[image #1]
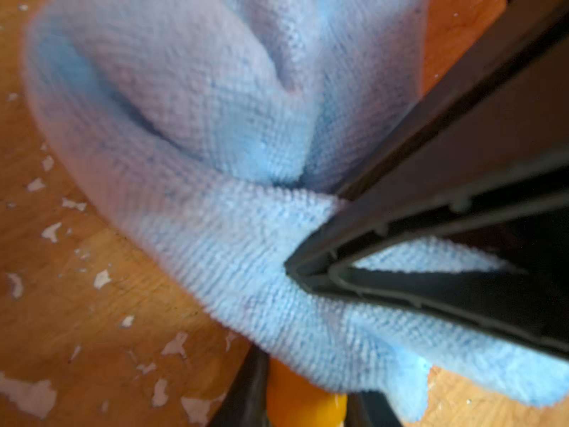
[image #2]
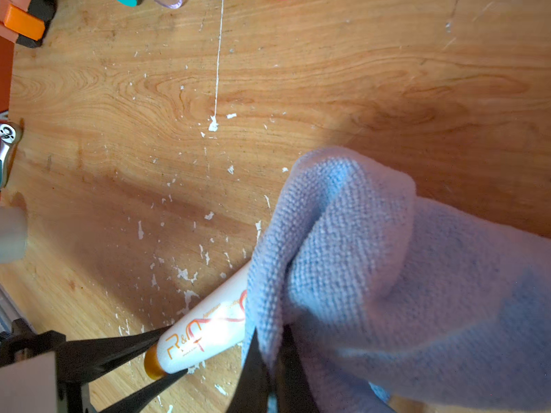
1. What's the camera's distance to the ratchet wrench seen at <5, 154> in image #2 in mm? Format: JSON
{"answer_mm": 426}
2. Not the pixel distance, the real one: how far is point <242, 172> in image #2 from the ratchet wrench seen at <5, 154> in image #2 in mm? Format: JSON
{"answer_mm": 539}
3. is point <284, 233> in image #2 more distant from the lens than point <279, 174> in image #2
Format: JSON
{"answer": false}
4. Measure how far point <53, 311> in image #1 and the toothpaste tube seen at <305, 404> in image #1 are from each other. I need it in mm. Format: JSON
{"answer_mm": 89}
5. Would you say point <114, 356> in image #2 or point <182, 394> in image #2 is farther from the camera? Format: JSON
{"answer": "point <182, 394> in image #2"}
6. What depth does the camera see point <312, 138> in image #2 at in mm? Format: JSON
{"answer_mm": 164}
